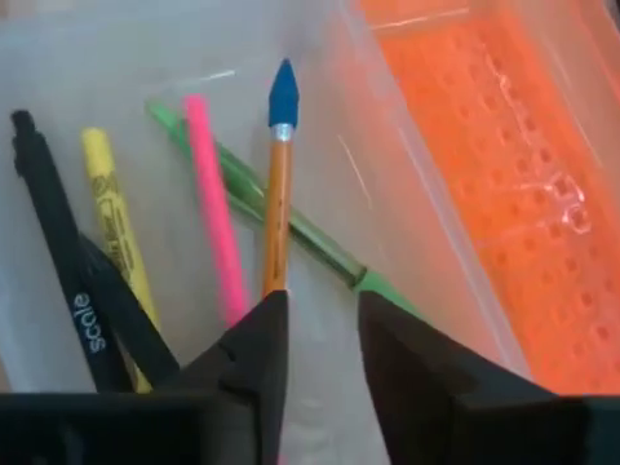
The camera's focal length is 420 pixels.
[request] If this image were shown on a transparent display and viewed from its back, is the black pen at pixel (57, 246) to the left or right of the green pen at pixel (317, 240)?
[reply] right
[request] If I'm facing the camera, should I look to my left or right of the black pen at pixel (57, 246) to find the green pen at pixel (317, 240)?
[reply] left
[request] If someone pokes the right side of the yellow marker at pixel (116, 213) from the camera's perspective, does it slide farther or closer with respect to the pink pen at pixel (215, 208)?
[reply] farther
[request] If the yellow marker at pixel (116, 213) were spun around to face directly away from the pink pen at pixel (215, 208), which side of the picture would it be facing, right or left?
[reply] left
